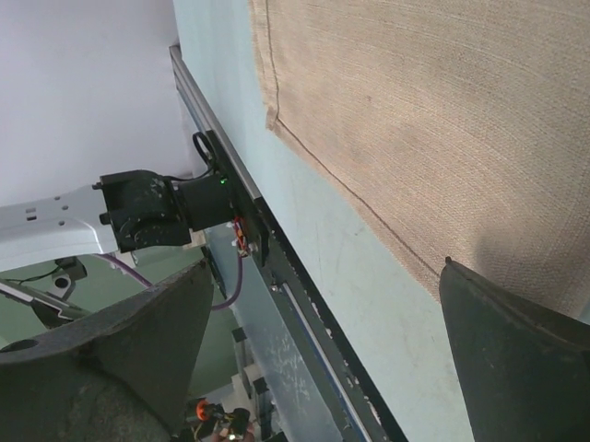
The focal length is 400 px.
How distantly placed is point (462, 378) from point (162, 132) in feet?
2.457

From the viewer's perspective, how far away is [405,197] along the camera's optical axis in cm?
18.4

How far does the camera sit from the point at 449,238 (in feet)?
0.543

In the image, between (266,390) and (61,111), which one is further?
(266,390)

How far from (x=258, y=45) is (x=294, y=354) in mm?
360

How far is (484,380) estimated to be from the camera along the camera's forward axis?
10.2 centimetres

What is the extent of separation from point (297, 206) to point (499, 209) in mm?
212

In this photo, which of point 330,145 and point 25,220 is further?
point 25,220

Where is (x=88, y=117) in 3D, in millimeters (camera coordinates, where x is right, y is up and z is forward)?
(-343, 174, 694)

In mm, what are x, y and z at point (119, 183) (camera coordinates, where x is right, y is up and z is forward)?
(-190, 41, 450)

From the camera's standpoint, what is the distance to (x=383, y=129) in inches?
7.24

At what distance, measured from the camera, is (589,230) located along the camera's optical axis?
107mm

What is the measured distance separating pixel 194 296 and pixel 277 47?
195mm

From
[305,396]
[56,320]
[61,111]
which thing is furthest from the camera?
[56,320]

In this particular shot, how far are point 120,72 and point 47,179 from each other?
9.44 inches

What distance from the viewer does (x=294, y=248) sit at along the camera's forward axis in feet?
1.238

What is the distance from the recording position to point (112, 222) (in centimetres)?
42.3

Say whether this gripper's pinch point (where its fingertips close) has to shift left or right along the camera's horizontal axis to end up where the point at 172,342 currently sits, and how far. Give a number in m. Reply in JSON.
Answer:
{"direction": "left", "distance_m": 0.045}

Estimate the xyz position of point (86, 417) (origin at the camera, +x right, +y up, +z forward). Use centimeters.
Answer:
(-3.7, -3.5, 7.4)

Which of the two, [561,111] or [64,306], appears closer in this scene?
[561,111]

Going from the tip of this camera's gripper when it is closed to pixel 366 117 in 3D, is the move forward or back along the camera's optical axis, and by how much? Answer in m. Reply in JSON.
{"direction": "forward", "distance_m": 0.045}

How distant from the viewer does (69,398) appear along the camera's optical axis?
0.228 ft

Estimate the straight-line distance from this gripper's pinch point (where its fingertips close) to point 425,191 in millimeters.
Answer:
58

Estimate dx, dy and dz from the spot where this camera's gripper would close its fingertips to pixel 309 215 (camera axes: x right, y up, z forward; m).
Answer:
(0.000, 0.021, 0.169)

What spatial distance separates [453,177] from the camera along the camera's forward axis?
15.2 centimetres

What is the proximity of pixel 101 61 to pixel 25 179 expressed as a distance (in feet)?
0.834

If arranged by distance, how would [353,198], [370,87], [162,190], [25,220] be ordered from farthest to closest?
[162,190] → [25,220] → [353,198] → [370,87]
